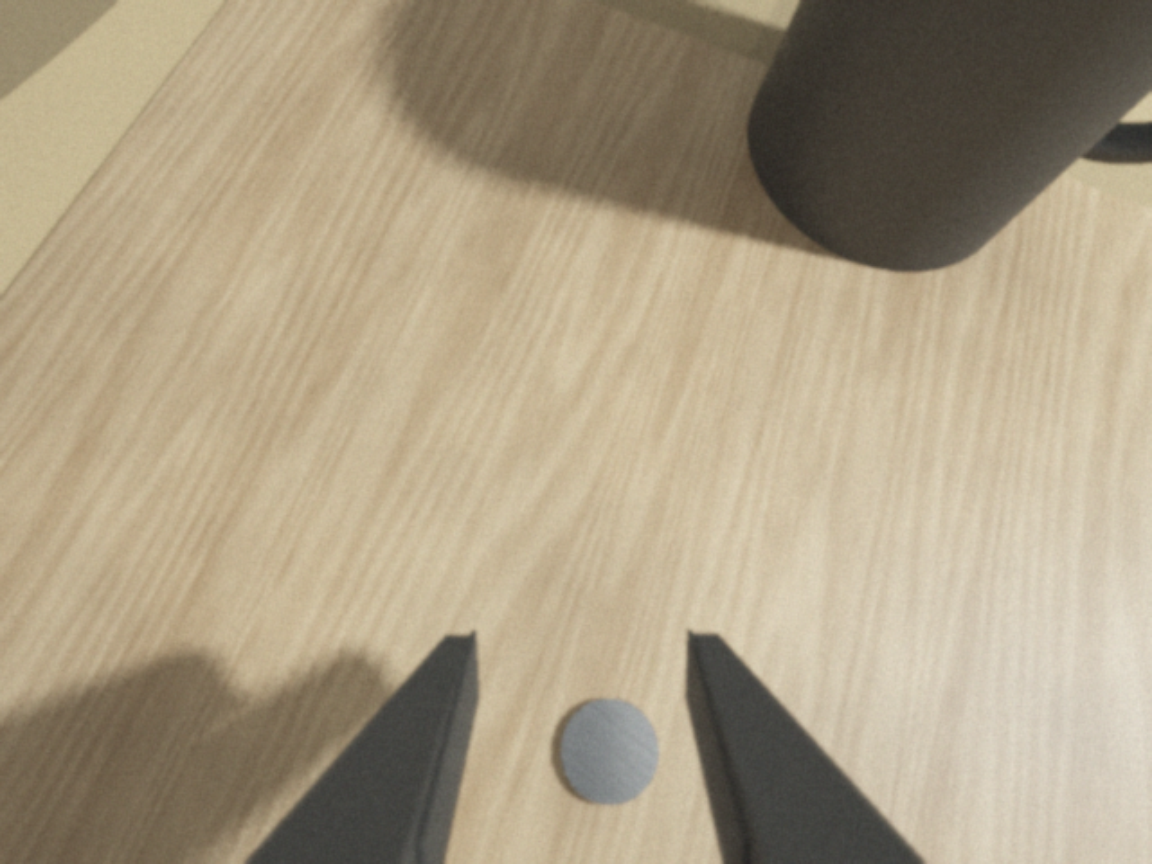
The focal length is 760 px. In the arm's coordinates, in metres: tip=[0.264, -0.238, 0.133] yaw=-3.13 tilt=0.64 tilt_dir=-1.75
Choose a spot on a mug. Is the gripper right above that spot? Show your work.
Mug: pixel (942, 117)
Spot straight below the gripper: (550, 678)
Error right in the picture ≈ 0.071 m
Error up in the picture ≈ 0.102 m
Picture right, in the arm's axes = (cos(yaw), sin(yaw)) = (cos(-3.13), sin(-3.13)) = (-1.000, -0.012)
Picture up, in the arm's axes = (-sin(yaw), cos(yaw)) = (0.012, -1.000)
Move = error right × picture right + error up × picture up = 0.071 × (-1.000, -0.012) + 0.102 × (0.012, -1.000) = (-0.070, -0.103) m
New position = tip + move = (0.264, -0.238) + (-0.070, -0.103) = (0.194, -0.341) m
Distance to move = √((-0.070)² + (-0.103)²) = 0.125 m
Lined up (within 0.02 m)? 0.125 ≥ 0.02, so no
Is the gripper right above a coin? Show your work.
Coin: pixel (609, 751)
Spot straight below the gripper: (550, 678)
Error right in the picture ≈ 0.011 m
Error up in the picture ≈ -0.013 m
Picture right, in the arm's axes = (cos(yaw), sin(yaw)) = (cos(-3.13), sin(-3.13)) = (-1.000, -0.012)
Picture up, in the arm's axes = (-sin(yaw), cos(yaw)) = (0.012, -1.000)
Move = error right × picture right + error up × picture up = 0.011 × (-1.000, -0.012) + (-0.013) × (0.012, -1.000) = (-0.011, 0.013) m
New position = tip + move = (0.264, -0.238) + (-0.011, 0.013) = (0.253, -0.225) m
Distance to move = √((-0.011)² + 0.013²) = 0.017 m
Lined up (within 0.02 m)? 0.017 < 0.02, so yes
